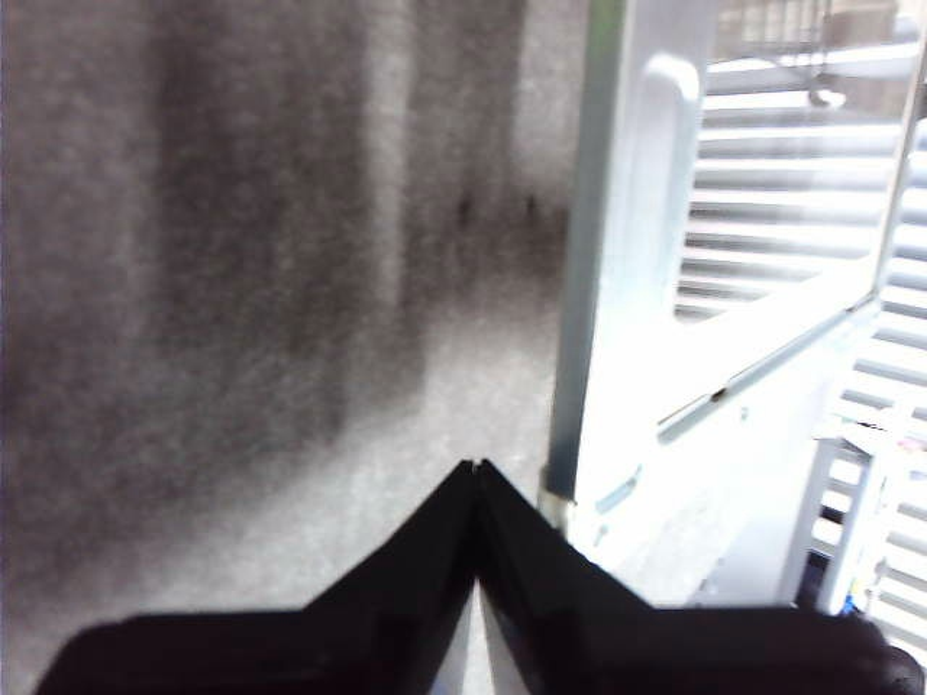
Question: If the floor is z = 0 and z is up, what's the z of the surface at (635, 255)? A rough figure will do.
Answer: 2 inches

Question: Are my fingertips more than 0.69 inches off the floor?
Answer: yes

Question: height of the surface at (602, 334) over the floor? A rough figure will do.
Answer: 2 inches

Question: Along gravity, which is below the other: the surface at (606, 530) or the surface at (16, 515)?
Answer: the surface at (16, 515)

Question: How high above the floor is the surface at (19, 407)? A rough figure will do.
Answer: 0 inches

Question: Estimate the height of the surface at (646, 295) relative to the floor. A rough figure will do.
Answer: 2 inches

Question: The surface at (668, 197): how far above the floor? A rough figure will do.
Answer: 2 inches

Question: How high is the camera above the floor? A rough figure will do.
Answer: 4 inches

